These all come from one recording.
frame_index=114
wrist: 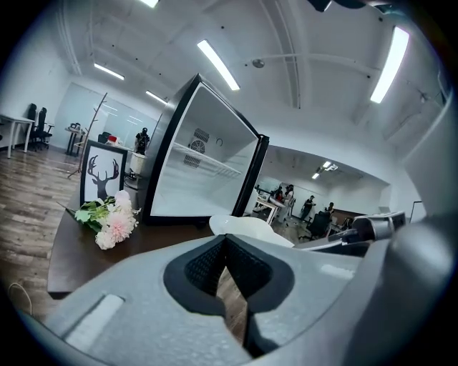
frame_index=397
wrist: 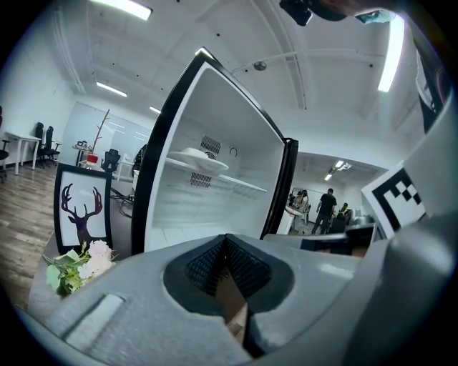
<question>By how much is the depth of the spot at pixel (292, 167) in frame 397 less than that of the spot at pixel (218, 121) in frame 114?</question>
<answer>7 cm</answer>
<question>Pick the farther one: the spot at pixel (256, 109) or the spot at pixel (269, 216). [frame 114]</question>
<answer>the spot at pixel (256, 109)</answer>
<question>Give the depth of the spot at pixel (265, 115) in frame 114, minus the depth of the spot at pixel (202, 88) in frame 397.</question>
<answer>250 cm</answer>
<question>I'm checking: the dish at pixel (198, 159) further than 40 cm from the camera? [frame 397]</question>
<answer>no</answer>
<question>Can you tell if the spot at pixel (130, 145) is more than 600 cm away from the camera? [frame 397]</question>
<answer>no</answer>
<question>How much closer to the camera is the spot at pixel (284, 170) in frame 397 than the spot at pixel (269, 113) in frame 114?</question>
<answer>227 cm</answer>
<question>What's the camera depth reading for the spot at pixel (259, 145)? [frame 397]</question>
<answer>~43 cm</answer>
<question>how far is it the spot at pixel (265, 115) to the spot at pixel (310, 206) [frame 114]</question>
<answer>~413 cm</answer>
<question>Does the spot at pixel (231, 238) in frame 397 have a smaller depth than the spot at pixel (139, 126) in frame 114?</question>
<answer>yes</answer>
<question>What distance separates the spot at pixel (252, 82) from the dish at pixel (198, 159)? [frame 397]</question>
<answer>~308 cm</answer>
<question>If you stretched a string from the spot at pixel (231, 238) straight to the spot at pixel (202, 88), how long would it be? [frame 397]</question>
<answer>~29 cm</answer>
